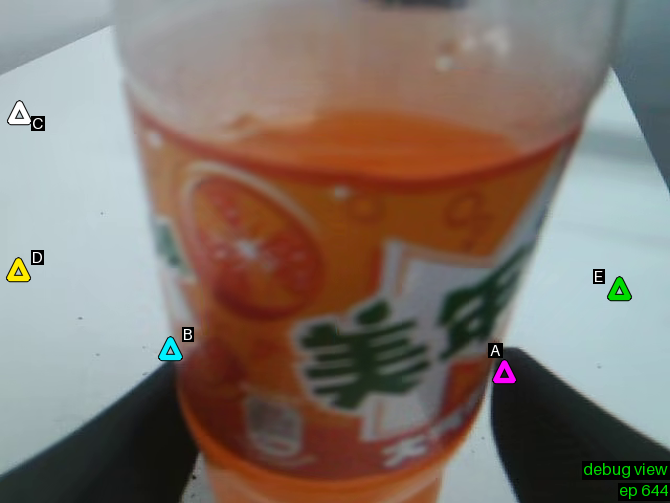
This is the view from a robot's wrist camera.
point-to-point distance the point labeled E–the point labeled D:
30.5 centimeters
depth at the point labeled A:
11.1 centimeters
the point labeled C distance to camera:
38.4 centimeters
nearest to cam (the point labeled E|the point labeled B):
the point labeled B
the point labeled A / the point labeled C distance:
40.2 centimeters
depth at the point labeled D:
26.2 centimeters
